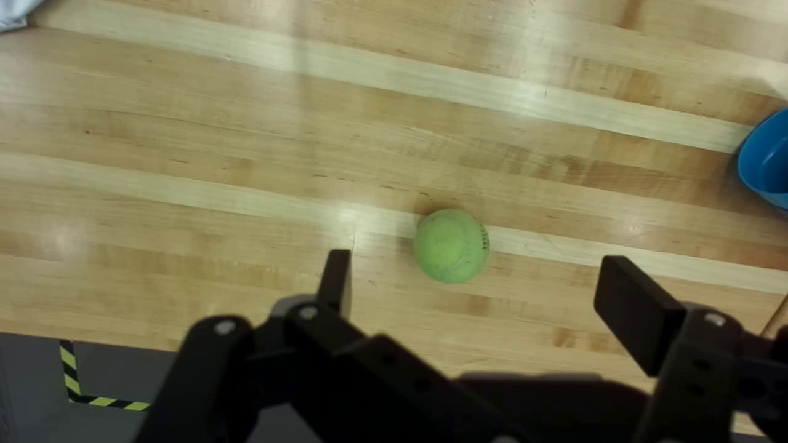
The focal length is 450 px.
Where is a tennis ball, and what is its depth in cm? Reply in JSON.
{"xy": [452, 246], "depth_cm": 36.4}
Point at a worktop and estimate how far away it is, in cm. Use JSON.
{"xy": [184, 246], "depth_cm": 41.6}
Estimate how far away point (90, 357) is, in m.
1.76
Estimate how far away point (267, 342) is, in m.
0.11
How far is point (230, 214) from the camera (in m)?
0.40
